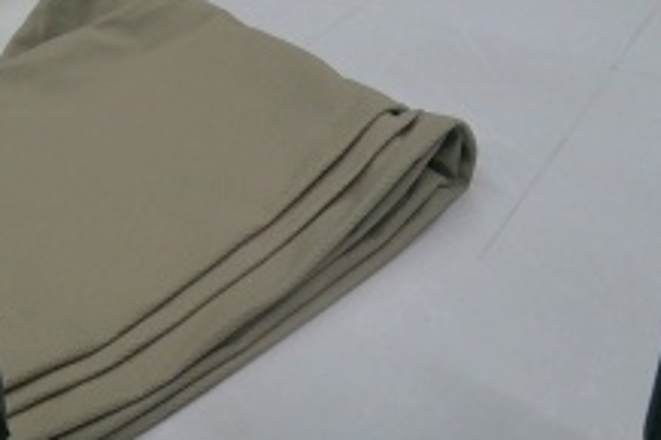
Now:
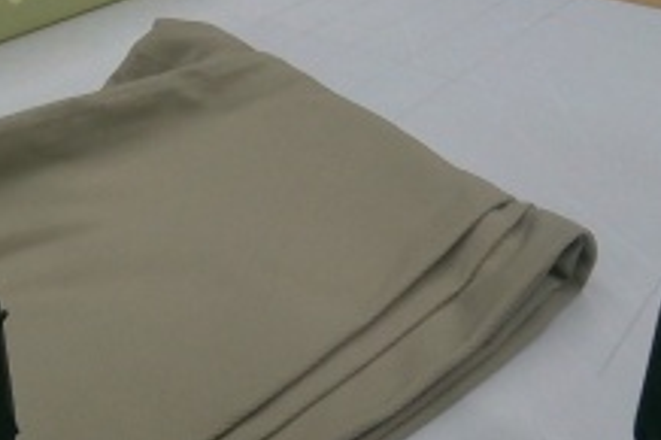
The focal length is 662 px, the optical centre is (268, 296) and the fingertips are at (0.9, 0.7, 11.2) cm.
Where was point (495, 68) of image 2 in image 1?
out of view
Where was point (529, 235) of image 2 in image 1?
[414, 133]
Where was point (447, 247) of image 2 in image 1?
[342, 150]
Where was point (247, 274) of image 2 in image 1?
[156, 186]
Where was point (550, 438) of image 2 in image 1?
[436, 315]
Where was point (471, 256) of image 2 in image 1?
[361, 155]
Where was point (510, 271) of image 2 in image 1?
[394, 168]
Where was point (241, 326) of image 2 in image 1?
[150, 231]
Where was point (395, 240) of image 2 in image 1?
[293, 147]
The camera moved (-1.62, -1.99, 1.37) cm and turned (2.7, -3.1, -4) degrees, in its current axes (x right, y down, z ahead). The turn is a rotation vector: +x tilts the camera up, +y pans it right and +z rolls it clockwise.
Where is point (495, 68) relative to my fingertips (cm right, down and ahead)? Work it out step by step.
Match in image 1: out of view, so can't triangulate
Depth ≈ 32.1 cm
Right of the camera ≈ 11.1 cm
Down from the camera ≈ -11.2 cm
Offset = (right, down, depth) − fingertips = (11.1, -11.2, 32.1) − (0.9, 0.7, 11.2) = (10.2, -11.9, 20.9) cm
Would the fingertips close on that exact spot? no
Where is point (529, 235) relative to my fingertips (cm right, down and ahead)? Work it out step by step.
Match in image 1: (414, 133)
Lens distortion: small
With the camera's turn undone = (414, 133) rotated by (-2.7, 3.1, 4) degrees = (460, 176)
Shift in x = 460 − 529 = -69 px
Pixels from centre = 460 − 268 = 192 px
Depth = (focal length × move right − pixels from centre × move ahead) ÷ shift = (662 × (-1.62) − 192 × 1.37) ÷ (-69) = (-1072.44 − 263.04) ÷ (-69) = -1335.48 ÷ (-69) = 19.4 cm
Right of the camera = (x − centre x) × depth ÷ focal length = (529 − 268) × 19.4 ÷ 662 = 7.6 cm
Down from the camera = (y − centre y) × depth ÷ focal length = (235 − 296) × 19.4 ÷ 662 = -1.8 cm
Offset = (right, down, depth) − fingertips = (7.6, -1.8, 19.4) − (0.9, 0.7, 11.2) = (6.7, -2.5, 8.2) cm
Would the fingertips close on that exact spot? no
